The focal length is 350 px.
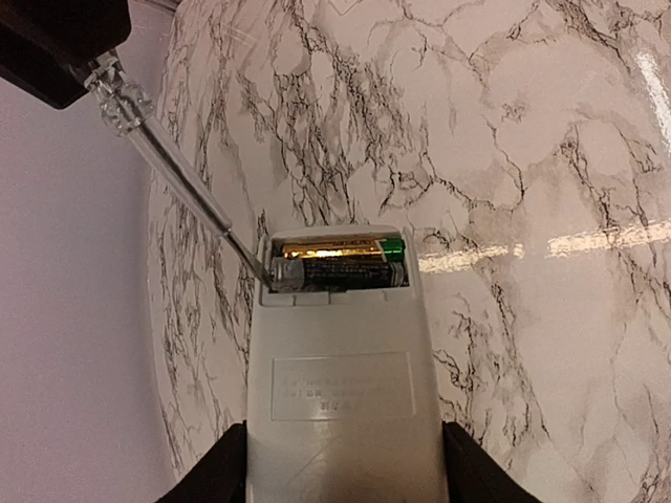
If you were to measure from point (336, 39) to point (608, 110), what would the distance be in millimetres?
237

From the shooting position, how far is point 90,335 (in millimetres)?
469

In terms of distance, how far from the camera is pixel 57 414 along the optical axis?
0.40 meters

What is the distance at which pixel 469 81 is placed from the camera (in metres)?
0.21

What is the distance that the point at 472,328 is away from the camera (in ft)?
0.67

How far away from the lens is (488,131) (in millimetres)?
199

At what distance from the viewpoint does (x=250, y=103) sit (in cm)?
36.0

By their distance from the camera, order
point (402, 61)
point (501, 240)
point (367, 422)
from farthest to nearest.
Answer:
point (402, 61) → point (501, 240) → point (367, 422)

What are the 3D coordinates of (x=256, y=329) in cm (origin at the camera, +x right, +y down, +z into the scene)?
(-2.5, 2.1, 10.0)

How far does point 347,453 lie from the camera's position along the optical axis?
79mm

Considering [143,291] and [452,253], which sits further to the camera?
[143,291]

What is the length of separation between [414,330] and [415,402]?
2.1 centimetres

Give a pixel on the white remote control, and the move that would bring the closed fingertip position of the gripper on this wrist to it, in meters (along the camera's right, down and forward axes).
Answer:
[339,389], offset (-0.002, -0.019, -0.004)

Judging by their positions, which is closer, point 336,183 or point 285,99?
point 336,183

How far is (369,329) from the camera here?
0.10 metres

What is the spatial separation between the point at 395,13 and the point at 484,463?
0.30 metres

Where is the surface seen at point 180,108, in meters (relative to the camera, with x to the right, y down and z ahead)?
(-0.253, -0.237, 0.484)

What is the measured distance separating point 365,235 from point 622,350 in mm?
156
